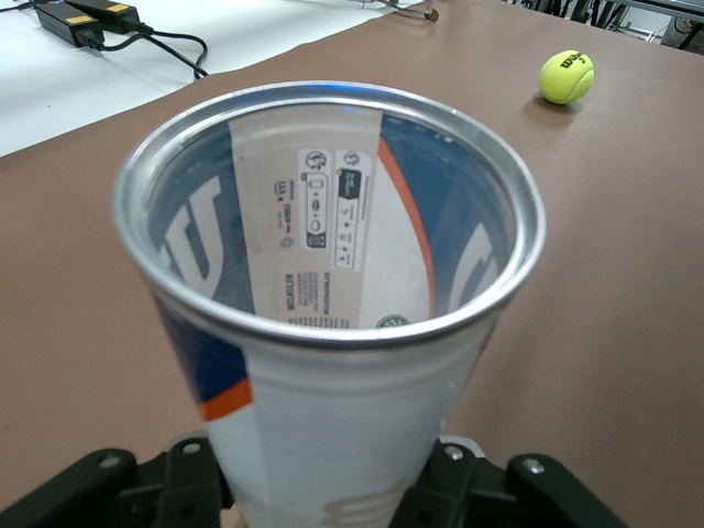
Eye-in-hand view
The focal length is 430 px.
Could you estimate how much farther point 664,94 is from the camera than point 503,444? (Unit: meters)
Point 664,94 is 0.414m farther back.
Could you estimate how much farther point 146,116 is from the camera than point 195,417? (Unit: meters)
Point 146,116 is 0.241m farther back.
Could you estimate how much farther point 475,84 is from the camera than point 427,419? (Unit: meters)
Point 475,84 is 0.542m farther back.
Camera-to-point 645,107 range? (Unit: meters)
Close to 0.626m.
How far is point 195,417 away from point 475,84? (Unit: meters)
I'd say 0.596m.
